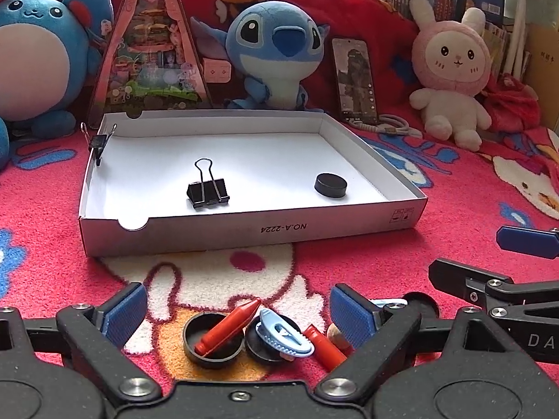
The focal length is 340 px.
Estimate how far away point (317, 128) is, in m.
0.473
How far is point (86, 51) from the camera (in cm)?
39.7
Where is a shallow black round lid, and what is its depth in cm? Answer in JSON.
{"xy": [226, 357], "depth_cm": 17.4}
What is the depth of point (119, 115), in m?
0.394
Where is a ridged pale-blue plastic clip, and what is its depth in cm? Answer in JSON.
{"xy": [284, 333], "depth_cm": 18.0}
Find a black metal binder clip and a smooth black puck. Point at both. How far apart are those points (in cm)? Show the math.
Black metal binder clip: pixel (208, 191), depth ~ 29.9 cm
Smooth black puck: pixel (331, 185), depth ~ 33.3 cm
Difference across the image ~ 11.8 cm
Depth difference = 33.3 - 29.9 = 3.4 cm
Straight-line distance = sqrt(difference across the image**2 + depth difference**2) = sqrt(11.8**2 + 3.4**2) = 12.3 cm
